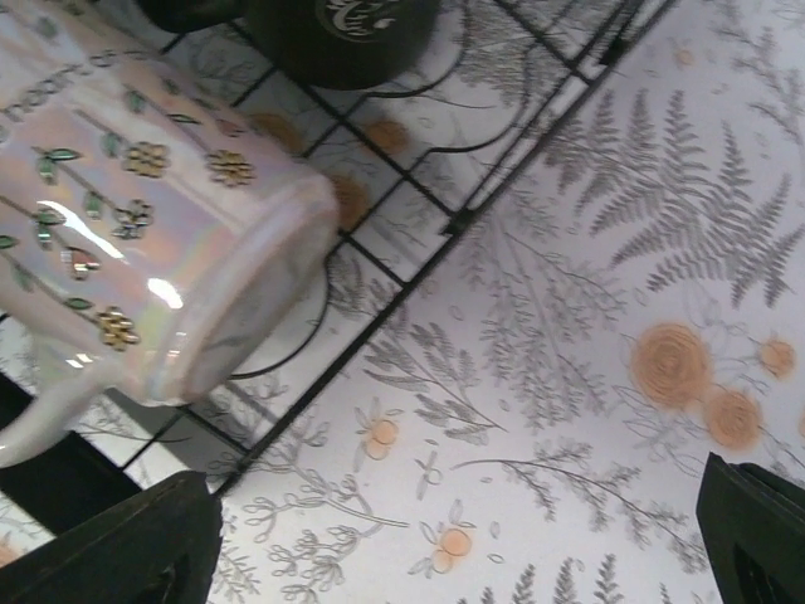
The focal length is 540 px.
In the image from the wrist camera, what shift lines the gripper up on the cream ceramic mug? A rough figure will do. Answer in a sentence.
That's 8 cm to the left and 3 cm up.

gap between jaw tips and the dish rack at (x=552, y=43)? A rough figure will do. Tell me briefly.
Around 24 cm to the dish rack.

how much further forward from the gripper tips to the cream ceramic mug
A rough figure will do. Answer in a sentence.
The cream ceramic mug is 5 cm ahead.

